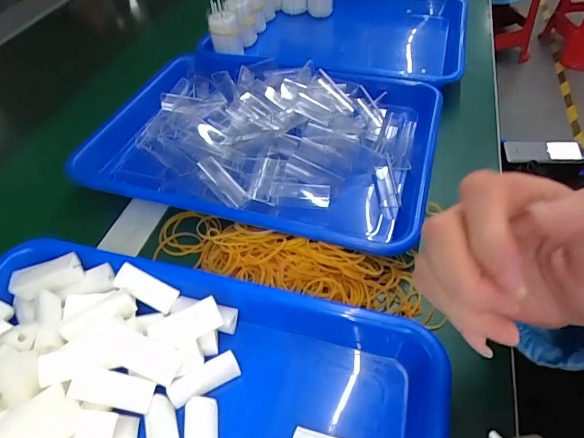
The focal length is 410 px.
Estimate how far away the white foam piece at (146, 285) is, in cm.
29.3
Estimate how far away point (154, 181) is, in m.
0.397
